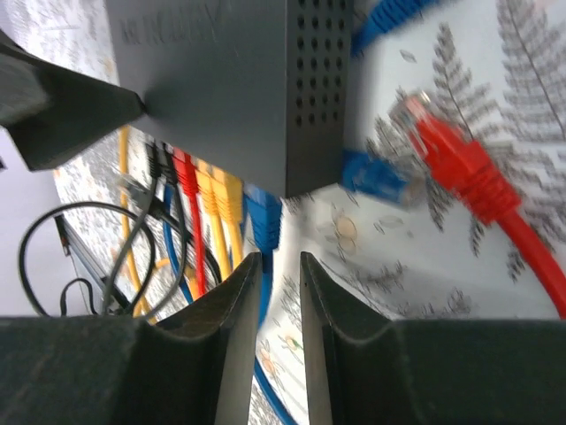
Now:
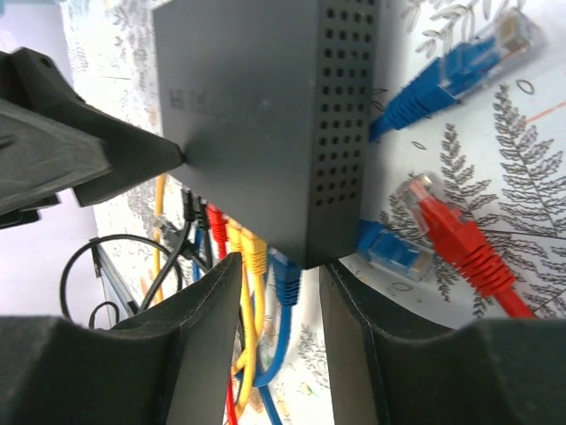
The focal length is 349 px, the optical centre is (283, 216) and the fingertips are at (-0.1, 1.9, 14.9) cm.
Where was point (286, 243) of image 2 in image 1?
[263, 174]
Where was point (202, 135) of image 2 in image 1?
[161, 75]
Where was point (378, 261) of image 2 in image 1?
[364, 193]
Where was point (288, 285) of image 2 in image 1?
[267, 227]
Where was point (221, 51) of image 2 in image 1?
out of view
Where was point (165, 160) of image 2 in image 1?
[124, 111]
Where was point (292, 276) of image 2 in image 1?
[271, 216]
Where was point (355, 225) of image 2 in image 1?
[338, 152]
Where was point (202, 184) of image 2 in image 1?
[166, 134]
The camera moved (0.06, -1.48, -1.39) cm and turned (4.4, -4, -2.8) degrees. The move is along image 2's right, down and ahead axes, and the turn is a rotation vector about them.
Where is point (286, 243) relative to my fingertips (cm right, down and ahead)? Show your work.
In image 1: (263, 174)
Lens distortion: small
With the camera's turn undone = (263, 174) rotated by (-4.4, 4, 2.8) degrees = (289, 201)
Disparity in y = 201 − 243 = -42 px
Pixels from centre = 201 − 216 = -15 px
Depth = (focal length × move down − pixels from centre × move ahead) / disparity = (349 × (-1.48) − (-15) × (-1.39)) / (-42) = (-516.52 − 20.85) / (-42) = -537.37 / (-42) = 12.8 cm
Right of the camera = (x − centre x) × depth / focal length = (286 − 283) × 12.8 / 349 = 0.1 cm
Down from the camera = (y − centre y) × depth / focal length = (243 − 216) × 12.8 / 349 = 1.0 cm
Offset = (right, down, depth) − fingertips = (0.1, 1.0, 12.8) − (-0.1, 1.9, 14.9) = (0.2, -0.9, -2.1) cm
Between the fingers? no
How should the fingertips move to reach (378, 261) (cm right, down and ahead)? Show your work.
In image 1: (364, 193)
Lens distortion: small
With the camera's turn undone = (364, 193) rotated by (-4.4, 4, 2.8) degrees = (390, 224)
Disparity in y = 224 − 261 = -37 px
Pixels from centre = 224 − 216 = 8 px
Depth = (focal length × move down − pixels from centre × move ahead) / disparity = (349 × (-1.48) − 8 × (-1.39)) / (-37) = (-516.52 − (-11.12)) / (-37) = -505.4 / (-37) = 13.7 cm
Right of the camera = (x − centre x) × depth / focal length = (378 − 283) × 13.7 / 349 = 3.7 cm
Down from the camera = (y − centre y) × depth / focal length = (261 − 216) × 13.7 / 349 = 1.8 cm
Offset = (right, down, depth) − fingertips = (3.7, 1.8, 13.7) − (-0.1, 1.9, 14.9) = (3.8, -0.1, -1.2) cm
Between the fingers? maybe
